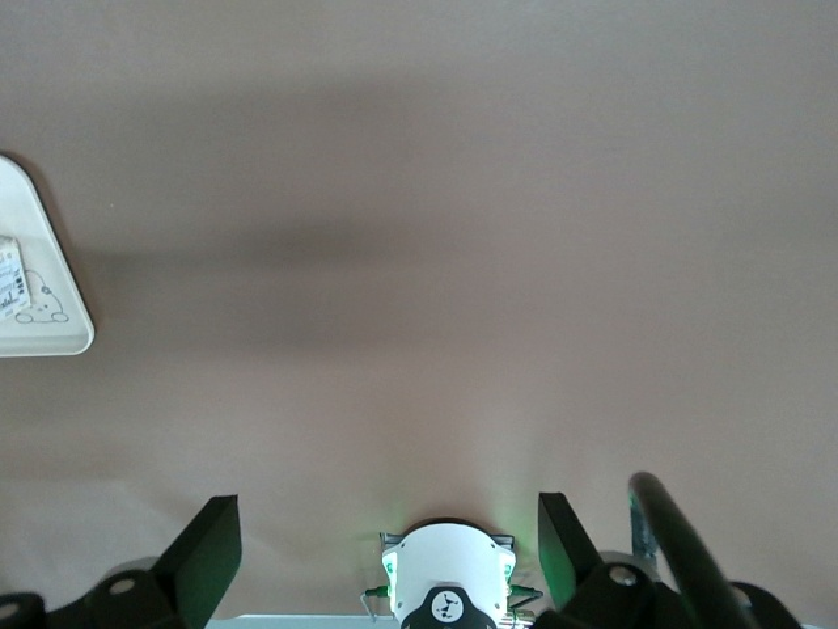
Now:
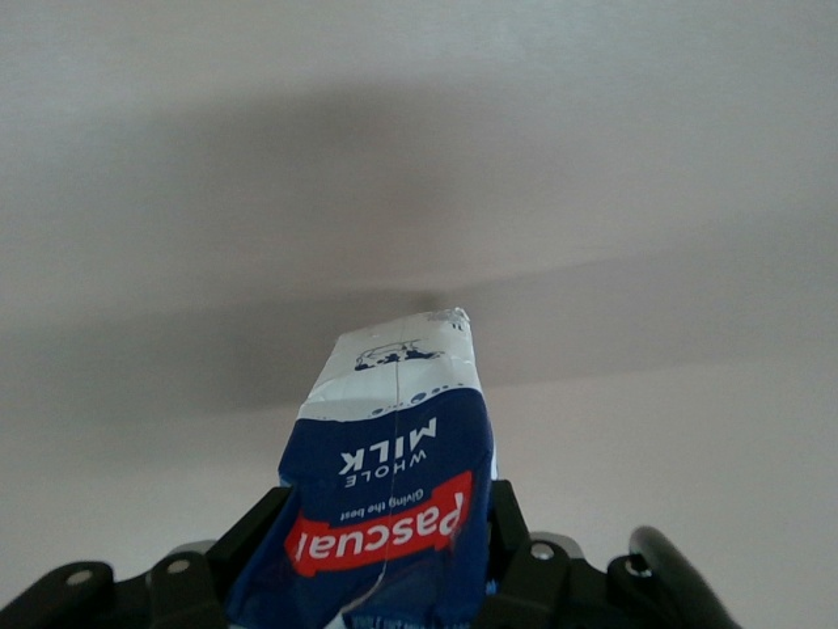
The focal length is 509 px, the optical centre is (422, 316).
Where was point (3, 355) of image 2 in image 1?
[179, 187]
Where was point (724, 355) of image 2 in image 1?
[705, 225]
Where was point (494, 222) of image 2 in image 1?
[553, 107]
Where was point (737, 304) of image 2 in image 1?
[718, 185]
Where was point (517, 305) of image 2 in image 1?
[562, 173]
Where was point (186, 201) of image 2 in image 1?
[338, 73]
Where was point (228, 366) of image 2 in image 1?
[345, 207]
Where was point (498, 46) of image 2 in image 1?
out of view
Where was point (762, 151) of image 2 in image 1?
[745, 67]
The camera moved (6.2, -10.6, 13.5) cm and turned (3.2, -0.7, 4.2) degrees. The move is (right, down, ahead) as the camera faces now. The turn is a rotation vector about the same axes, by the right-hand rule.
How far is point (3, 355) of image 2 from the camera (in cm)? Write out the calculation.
Same point in image 1: (179, 187)
Lens distortion: small
Corrected for the turn = (179, 187) rotated by (-3.2, 0.7, -4.2) degrees = (182, 235)
Shift in x = 182 - 3 = 179 px
Pixels from centre = 182 - 422 = -240 px
Depth = (focal length × move right - pixels from centre × move ahead) / shift = (509 × 6.2 - (-240) × 13.5) / 179 = (3155.8 - (-3240)) / 179 = 6395.8 / 179 = 35.7 cm
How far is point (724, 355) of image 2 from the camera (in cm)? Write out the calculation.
Same point in image 1: (705, 225)
Lens distortion: small
Corrected for the turn = (705, 225) rotated by (-3.2, 0.7, -4.2) degrees = (704, 233)
Shift in y = 233 - 355 = -122 px
Pixels from centre = 233 - 316 = -83 px
Depth = (focal length × move down - pixels from centre × move ahead) / shift = (509 × (-10.6) - (-83) × 13.5) / (-122) = (-5395.4 - (-1120.5)) / (-122) = -4274.9 / (-122) = 35.0 cm
